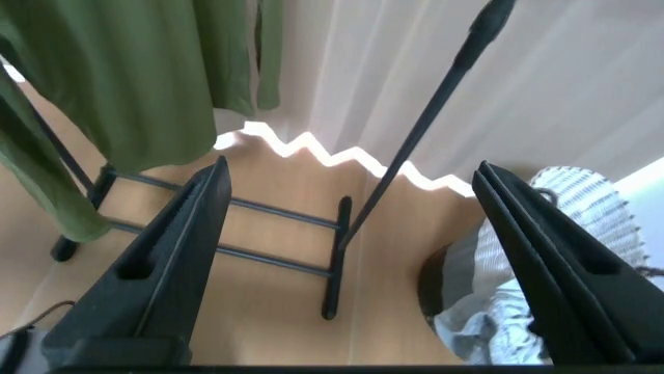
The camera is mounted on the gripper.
Depth reading at the point at <598, 203>? Round it. Spell it out. Answer: eighty-two centimetres
Where along the depth axis is the point at <422, 72>, counting from the camera? Round it. Spell it out. Answer: ninety centimetres
Could you estimate how far the point at <466, 195> is from the camera? Round it. Spell it out. Answer: one hundred twenty-four centimetres
